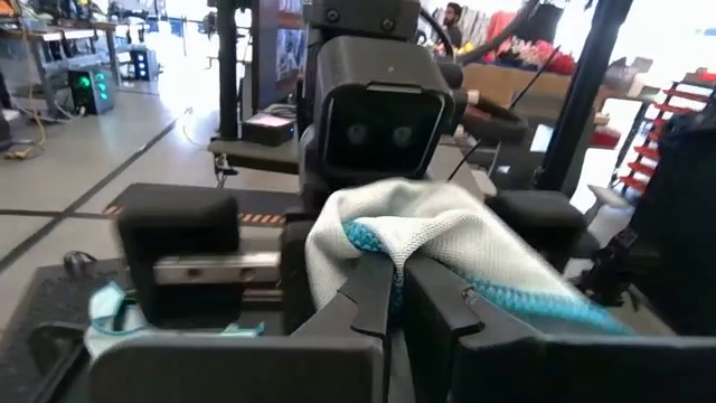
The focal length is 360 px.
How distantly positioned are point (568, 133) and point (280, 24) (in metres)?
0.69

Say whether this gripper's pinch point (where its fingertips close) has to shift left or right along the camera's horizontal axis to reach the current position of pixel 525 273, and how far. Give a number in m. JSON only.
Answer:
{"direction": "right", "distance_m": 0.034}

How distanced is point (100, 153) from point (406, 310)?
3.86m

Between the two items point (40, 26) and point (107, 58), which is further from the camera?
point (107, 58)

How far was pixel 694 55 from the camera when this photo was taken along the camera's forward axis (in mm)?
3116

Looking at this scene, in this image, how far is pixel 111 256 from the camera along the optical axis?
198.7cm

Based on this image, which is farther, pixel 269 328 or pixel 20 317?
pixel 20 317

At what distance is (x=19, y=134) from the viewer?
320.8 centimetres

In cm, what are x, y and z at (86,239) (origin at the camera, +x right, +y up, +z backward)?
(-160.0, -19.6, -209.3)

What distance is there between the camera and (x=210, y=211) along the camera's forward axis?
132mm

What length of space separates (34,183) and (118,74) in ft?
8.61

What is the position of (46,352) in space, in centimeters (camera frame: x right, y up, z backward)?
(-45.4, -21.2, -51.9)

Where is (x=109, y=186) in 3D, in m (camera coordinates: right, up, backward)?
(-1.873, 0.141, -2.671)

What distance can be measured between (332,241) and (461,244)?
3.6 cm

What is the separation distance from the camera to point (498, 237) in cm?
10.2

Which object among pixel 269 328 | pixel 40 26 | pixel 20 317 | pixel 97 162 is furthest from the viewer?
pixel 40 26

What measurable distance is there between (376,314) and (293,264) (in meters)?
0.07

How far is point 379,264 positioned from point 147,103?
18.236 ft

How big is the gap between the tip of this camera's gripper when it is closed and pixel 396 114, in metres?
0.06

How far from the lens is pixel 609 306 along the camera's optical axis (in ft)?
2.55

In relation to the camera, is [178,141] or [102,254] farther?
[178,141]

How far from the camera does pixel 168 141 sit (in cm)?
362.9

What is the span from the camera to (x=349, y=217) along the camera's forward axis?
0.11m

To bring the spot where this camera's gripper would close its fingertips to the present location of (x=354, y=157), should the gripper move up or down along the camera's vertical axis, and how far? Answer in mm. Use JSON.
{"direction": "up", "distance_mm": 40}

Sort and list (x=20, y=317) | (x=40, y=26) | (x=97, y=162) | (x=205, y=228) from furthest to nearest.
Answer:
(x=40, y=26)
(x=97, y=162)
(x=20, y=317)
(x=205, y=228)

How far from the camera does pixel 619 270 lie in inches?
28.96

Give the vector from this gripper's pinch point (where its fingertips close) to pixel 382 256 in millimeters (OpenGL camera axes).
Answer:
(-5, 6, 15)
